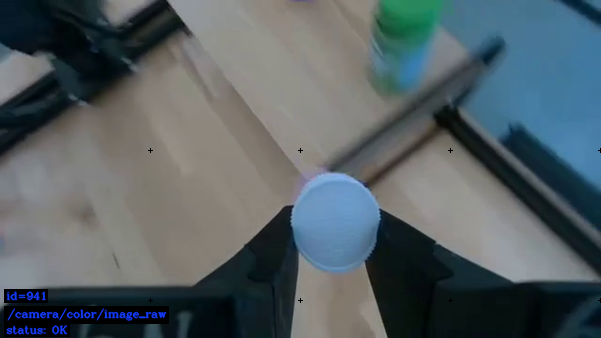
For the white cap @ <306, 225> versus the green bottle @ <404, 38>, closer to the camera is the white cap.
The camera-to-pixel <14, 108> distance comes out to 49.1 cm.
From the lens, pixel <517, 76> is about 118.1 cm away.
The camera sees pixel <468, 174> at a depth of 38.9 cm.
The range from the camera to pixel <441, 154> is 40.1 cm.
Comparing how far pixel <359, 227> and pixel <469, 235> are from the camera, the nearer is pixel <359, 227>.
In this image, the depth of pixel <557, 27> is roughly 120.9 cm.
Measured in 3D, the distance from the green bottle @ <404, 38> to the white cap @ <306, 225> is 17.6 cm.
